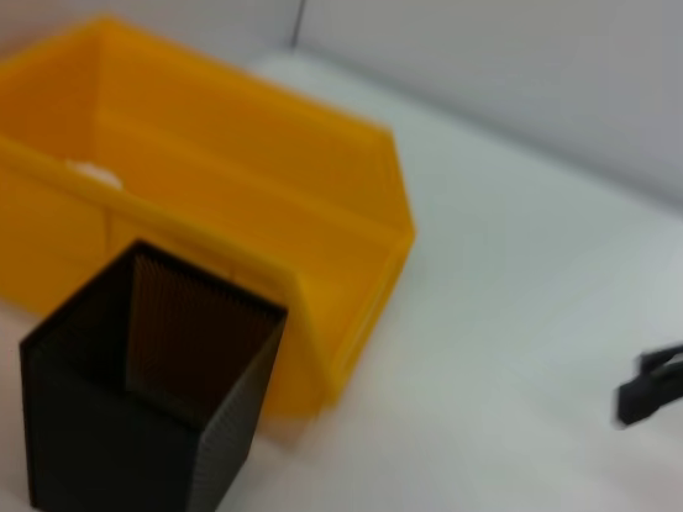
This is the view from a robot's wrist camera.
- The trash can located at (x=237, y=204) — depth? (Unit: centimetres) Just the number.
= 47.6
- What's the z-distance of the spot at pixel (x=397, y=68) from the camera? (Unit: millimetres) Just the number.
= 744
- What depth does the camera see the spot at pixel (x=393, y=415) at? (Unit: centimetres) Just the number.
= 42.3
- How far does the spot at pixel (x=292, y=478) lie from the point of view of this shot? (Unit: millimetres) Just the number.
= 377
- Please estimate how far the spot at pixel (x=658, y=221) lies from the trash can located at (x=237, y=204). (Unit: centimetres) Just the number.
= 37.6
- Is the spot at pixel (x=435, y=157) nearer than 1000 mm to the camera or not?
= Yes.
